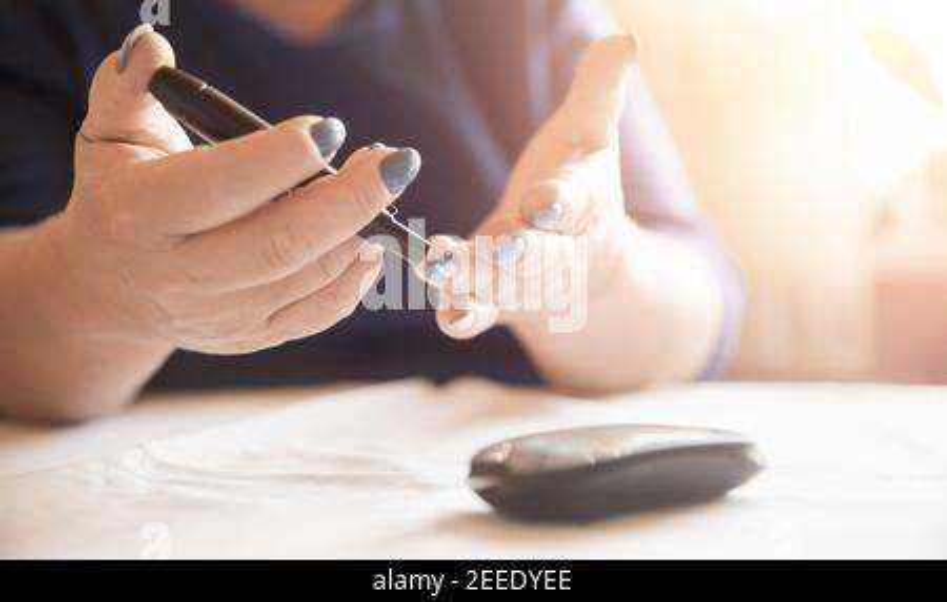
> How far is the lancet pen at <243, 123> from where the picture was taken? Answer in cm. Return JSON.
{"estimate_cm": 47.1}
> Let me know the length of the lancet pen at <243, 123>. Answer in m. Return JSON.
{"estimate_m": 0.095}
